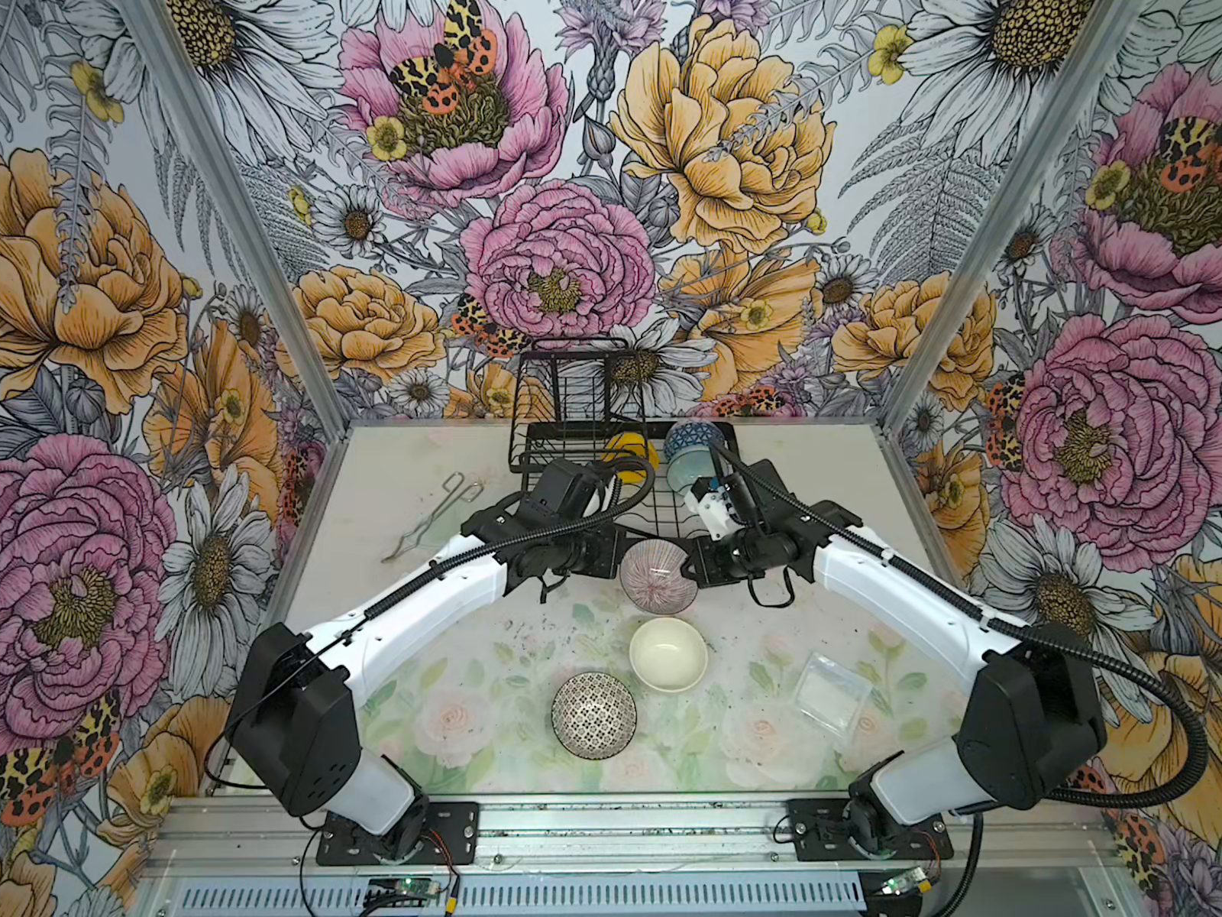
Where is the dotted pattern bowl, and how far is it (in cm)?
(594, 706), 84.7 cm
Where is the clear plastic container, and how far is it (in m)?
(828, 693), 0.877 m
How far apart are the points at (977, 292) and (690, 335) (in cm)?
49.3
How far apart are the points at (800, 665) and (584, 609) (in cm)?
34.9
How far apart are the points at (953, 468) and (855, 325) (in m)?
0.32
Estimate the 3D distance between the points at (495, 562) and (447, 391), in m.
0.75
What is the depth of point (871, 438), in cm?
122.8
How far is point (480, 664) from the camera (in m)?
0.90
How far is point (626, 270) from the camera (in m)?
1.02
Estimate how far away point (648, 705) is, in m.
0.86
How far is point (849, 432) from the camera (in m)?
1.25
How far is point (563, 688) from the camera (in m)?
0.82
